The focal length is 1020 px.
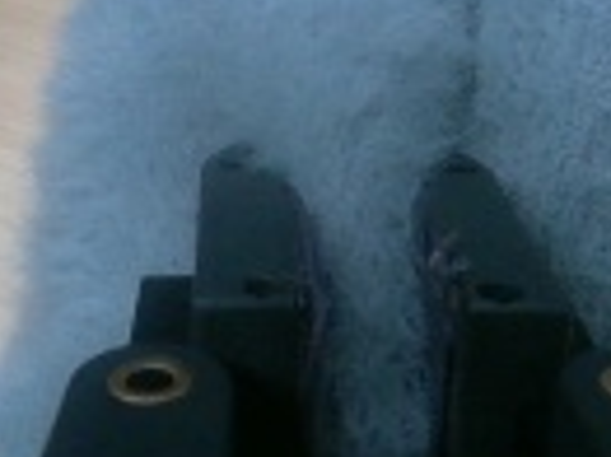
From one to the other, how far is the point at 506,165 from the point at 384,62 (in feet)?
0.056

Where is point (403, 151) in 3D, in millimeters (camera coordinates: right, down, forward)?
(10, -8, 106)

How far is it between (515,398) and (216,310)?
2.3 cm

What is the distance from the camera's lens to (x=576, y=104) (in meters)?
0.103

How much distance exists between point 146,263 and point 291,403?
0.037 meters

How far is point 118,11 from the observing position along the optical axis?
13.5 cm

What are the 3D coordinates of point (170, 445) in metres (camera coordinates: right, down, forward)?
(-0.009, 0.014, 0.065)

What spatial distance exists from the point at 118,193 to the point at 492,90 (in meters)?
0.043

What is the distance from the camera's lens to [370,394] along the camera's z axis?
9.4 centimetres

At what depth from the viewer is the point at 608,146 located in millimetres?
101

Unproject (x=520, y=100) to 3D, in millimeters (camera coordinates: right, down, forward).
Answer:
(22, -13, 106)

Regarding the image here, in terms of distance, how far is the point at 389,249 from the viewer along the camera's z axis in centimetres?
10.0

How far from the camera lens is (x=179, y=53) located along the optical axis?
0.411ft

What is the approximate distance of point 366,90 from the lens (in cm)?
10.9

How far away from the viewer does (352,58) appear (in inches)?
4.38

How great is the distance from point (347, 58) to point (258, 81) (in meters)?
0.012

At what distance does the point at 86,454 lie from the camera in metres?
0.064
